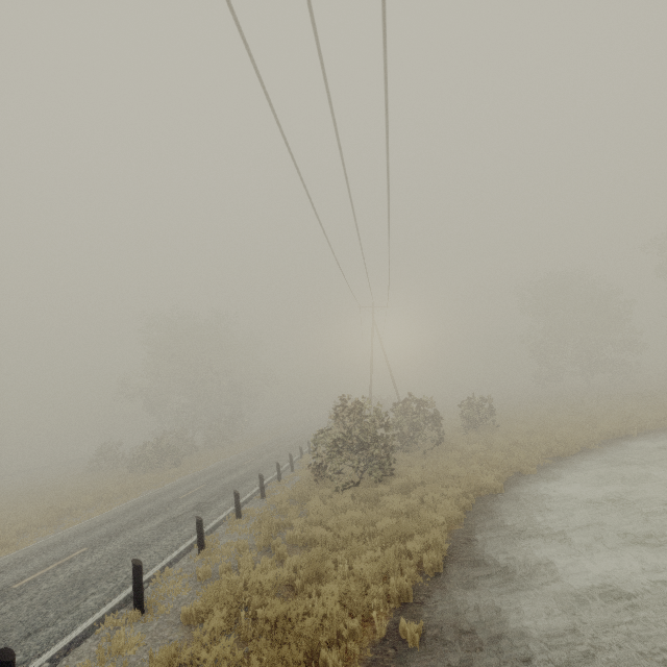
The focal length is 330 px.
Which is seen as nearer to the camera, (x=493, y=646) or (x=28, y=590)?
(x=493, y=646)

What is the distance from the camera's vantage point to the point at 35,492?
24.2 m

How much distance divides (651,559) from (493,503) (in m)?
4.09

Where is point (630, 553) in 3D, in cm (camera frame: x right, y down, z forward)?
(623, 463, 700)

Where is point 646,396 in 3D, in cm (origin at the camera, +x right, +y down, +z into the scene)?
(2207, 444, 2350)

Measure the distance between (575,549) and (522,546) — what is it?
3.45 ft

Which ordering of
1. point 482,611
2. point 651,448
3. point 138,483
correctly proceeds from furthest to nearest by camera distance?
1. point 138,483
2. point 651,448
3. point 482,611

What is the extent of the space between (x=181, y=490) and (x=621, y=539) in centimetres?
1804

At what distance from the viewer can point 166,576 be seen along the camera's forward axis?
8.43m

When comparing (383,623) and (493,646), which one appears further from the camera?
(383,623)

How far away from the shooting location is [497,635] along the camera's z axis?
5.27 m

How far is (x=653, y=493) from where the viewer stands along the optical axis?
9.75 meters

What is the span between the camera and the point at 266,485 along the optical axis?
1658cm

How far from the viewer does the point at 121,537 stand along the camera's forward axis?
448 inches

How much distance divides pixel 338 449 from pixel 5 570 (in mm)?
11074

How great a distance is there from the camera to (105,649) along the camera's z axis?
5.98 meters

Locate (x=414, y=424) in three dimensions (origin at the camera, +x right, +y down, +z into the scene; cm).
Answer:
(459, 518, 1894)

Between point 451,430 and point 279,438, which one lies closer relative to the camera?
point 451,430

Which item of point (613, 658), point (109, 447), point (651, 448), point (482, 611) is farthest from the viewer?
point (109, 447)

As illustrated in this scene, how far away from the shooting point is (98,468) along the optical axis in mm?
33156

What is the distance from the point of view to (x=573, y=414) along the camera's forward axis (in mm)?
21594

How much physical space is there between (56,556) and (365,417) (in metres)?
11.2
